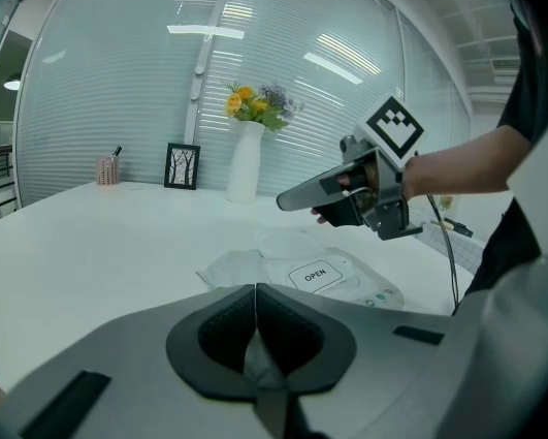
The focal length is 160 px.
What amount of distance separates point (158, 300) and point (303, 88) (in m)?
0.780

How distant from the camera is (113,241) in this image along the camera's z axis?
0.151 metres

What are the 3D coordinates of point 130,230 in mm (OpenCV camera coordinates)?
(-225, 21, 186)

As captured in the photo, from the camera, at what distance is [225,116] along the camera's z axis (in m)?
0.484

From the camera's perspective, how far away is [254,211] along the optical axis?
1.358ft

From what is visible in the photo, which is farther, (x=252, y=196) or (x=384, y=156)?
(x=252, y=196)

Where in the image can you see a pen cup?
(108, 170)

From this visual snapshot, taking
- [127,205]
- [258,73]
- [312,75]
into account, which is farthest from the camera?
[312,75]

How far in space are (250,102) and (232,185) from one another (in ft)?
0.788

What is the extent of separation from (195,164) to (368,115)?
1.687 ft

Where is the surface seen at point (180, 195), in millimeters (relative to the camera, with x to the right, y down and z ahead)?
(-274, -69, 403)

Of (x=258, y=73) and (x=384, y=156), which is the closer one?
(x=384, y=156)

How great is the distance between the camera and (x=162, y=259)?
0.159 metres

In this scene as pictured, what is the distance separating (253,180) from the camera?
45.8 centimetres

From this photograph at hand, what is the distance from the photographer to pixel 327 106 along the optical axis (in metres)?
0.585

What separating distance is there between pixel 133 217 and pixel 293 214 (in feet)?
1.326

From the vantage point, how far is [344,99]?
0.592m

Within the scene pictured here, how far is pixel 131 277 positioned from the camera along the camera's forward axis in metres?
0.119
